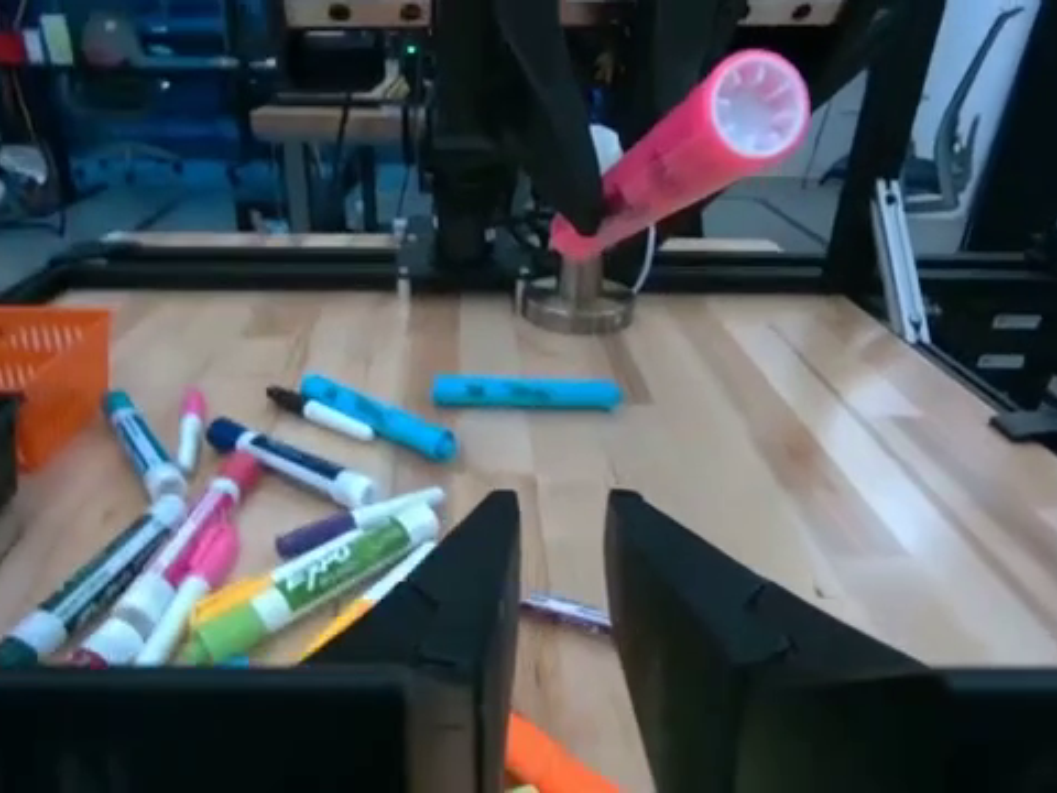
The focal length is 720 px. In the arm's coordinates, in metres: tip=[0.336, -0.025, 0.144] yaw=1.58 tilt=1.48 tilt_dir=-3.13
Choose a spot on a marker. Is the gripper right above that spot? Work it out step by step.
Marker: at (320, 578)
Going straight down, the gripper lands: below the picture
Offset right in the picture ≈ -0.090 m
Offset up in the picture ≈ 0.150 m
Picture right, in the arm's axes = (cos(yaw), sin(yaw)) = (cos(1.58), sin(1.58)) = (-0.009, 1.000)
Picture up, in the arm's axes = (-sin(yaw), cos(yaw)) = (-1.000, -0.009)
Move = offset right × picture right + offset up × picture up = -0.090 × (-0.009, 1.000) + 0.150 × (-1.000, -0.009) = (-0.149, -0.091) m
Target = tip + move = (0.336, -0.025) + (-0.149, -0.091) = (0.187, -0.116) m
Distance to move = √((-0.149)² + (-0.091)²) = 0.175 m
Lined up (within 0.02 m)? 0.175 ≥ 0.02, so no
